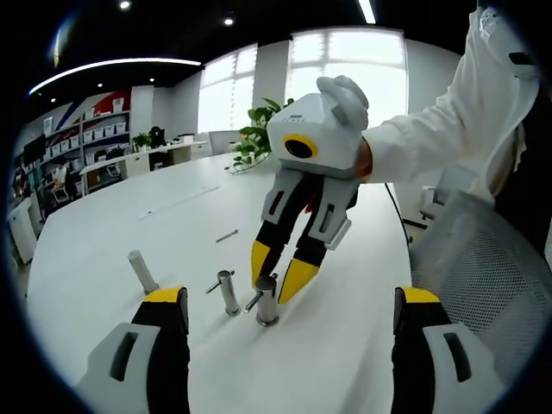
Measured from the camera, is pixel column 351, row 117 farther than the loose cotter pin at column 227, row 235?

no

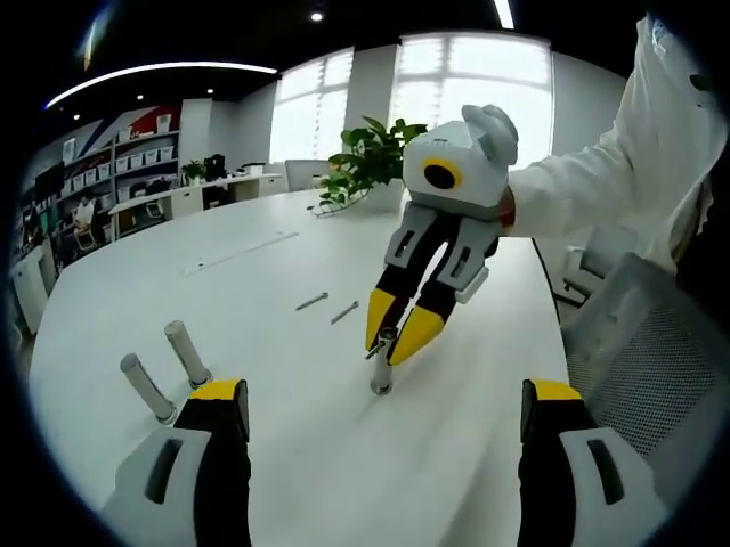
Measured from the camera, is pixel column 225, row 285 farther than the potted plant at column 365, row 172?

no

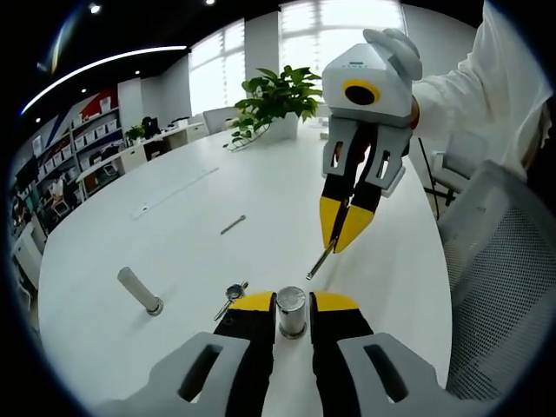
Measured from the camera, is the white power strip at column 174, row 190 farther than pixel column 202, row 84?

no

